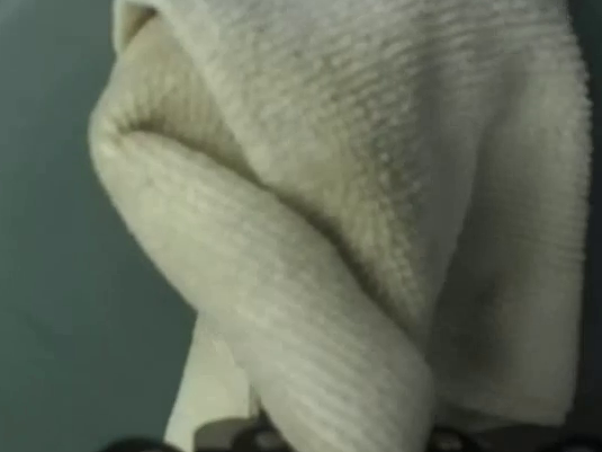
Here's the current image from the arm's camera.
Distance of the spot at pixel column 348, row 28 from the lens?
=> Around 5.5 in
What's the camera's distance to the spot at pixel column 427, row 267?
=> Around 5.8 in
What's the range from the camera to the spot at pixel column 572, row 148?
=> Around 6.7 in
Along the viewing direction, how far away is the spot at pixel column 457, row 198?
=> Around 6.2 in
Is the spot at pixel column 600, row 142 more than 10 in from where the picture was taken? Write 1 for yes and 0 for no.
=> 0
Farther one, the spot at pixel column 252, row 232 or the spot at pixel column 569, row 11?
=> The spot at pixel column 569, row 11
